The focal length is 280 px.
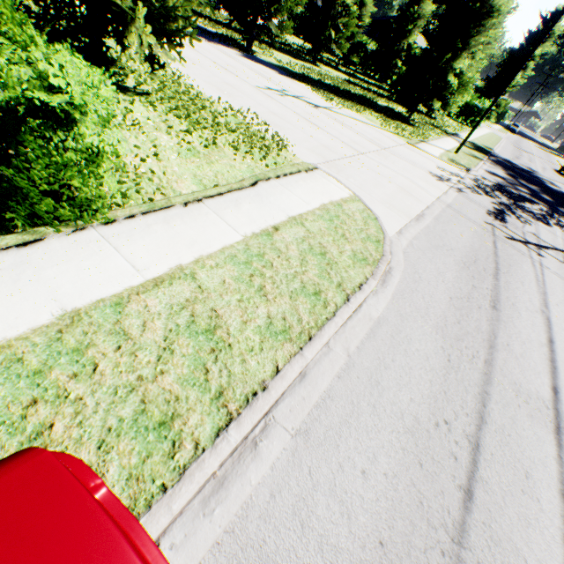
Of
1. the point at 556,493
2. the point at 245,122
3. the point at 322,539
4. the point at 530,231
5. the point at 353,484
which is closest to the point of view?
the point at 322,539

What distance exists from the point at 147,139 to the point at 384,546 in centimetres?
754

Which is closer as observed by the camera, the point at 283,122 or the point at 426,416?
the point at 426,416

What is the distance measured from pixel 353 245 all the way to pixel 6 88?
5.16 meters

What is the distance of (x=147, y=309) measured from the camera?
10.6ft

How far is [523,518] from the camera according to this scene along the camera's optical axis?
3129mm

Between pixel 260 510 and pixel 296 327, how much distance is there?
1954 millimetres

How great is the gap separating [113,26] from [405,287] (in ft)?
29.0

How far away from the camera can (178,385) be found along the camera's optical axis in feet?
9.09

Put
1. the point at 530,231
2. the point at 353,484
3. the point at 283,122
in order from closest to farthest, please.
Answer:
the point at 353,484
the point at 283,122
the point at 530,231

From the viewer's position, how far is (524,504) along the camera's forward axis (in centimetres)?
325

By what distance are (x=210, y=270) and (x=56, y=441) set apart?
2364 mm

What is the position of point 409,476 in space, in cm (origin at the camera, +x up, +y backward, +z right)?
(-209, -303, 137)

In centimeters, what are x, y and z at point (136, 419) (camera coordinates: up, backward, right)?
(-120, -246, -127)

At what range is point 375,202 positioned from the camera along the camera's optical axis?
787cm

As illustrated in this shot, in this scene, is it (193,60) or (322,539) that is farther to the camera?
(193,60)

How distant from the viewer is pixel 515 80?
51031 mm

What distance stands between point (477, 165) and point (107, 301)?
21188 mm

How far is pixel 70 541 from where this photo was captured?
118 centimetres

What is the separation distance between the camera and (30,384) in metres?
2.38

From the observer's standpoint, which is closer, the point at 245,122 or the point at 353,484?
the point at 353,484

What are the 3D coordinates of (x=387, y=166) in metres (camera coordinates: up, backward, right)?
(4.41, -10.74, 4.01)

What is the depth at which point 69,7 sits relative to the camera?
670cm
